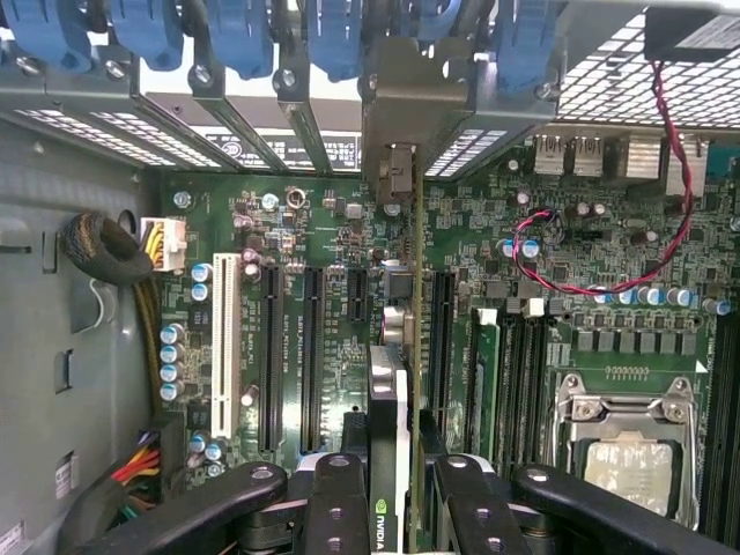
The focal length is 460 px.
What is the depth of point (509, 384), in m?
0.224
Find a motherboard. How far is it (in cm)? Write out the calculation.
Position in the image: (592, 386)
Endpoints: (165, 330), (715, 337)
Apparent span = √((715 − 165)² + (337 − 330)²) = 550 px
Real span ≈ 27.1 cm
Depth = focal length × real span ÷ apparent span = 460 × 27.1 ÷ 550 = 22.7 cm
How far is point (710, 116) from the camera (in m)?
0.170
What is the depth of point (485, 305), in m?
0.223
